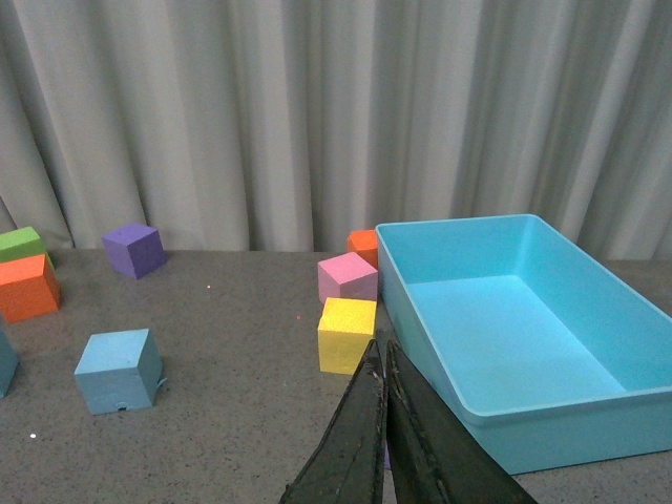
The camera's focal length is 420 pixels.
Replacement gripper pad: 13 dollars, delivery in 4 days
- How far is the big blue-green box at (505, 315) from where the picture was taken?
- About 55.9cm
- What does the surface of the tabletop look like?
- It is a dull grey-brown with a few small pale specks scattered on it.
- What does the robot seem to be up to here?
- It looks set up to pick up the coloured blocks, perhaps to put them in the empty bin.
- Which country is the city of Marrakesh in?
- Morocco
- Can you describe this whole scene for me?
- Several coloured blocks are spread over a grey-brown table, with an empty light blue bin on the right. A dark gripper reaches in from the bottom, and a pale grey curtain hangs behind the table.
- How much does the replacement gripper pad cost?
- The replacement gripper pad costs 13 dollars.
